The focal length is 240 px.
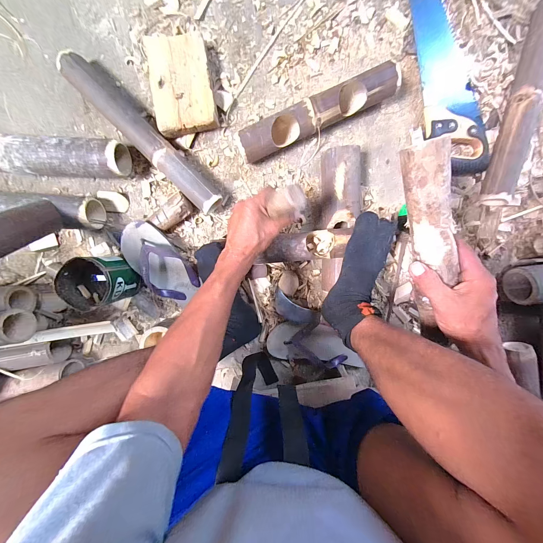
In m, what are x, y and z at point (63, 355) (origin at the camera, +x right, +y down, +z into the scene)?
(-0.494, 0.200, 0.572)

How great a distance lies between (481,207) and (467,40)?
330mm

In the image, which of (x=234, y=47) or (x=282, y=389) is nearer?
(x=282, y=389)

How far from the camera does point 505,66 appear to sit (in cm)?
47.5

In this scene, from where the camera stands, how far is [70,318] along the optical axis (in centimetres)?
59.8

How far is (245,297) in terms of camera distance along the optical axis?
56.9 centimetres

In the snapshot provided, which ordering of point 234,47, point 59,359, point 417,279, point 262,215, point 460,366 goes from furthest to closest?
point 59,359, point 234,47, point 262,215, point 417,279, point 460,366

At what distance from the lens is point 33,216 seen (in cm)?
43.9

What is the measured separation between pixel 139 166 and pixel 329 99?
407 mm

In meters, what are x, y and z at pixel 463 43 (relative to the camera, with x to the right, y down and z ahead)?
(0.385, -0.456, 0.483)

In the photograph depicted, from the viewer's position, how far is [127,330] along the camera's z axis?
582mm

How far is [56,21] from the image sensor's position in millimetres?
465

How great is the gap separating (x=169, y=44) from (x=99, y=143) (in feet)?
0.73

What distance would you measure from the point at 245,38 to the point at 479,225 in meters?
0.61

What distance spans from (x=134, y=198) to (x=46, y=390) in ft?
1.28

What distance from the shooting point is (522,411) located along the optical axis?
18.2 cm

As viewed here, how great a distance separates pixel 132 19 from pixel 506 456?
2.655ft

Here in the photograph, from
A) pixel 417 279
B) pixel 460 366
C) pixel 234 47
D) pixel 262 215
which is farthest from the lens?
pixel 234 47

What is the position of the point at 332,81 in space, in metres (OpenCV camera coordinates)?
(0.124, -0.388, 0.493)

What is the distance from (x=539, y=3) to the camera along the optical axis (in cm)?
44.0

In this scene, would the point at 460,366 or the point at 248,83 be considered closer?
the point at 460,366

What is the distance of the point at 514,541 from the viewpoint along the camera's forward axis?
0.466 feet

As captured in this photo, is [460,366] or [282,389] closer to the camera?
[460,366]
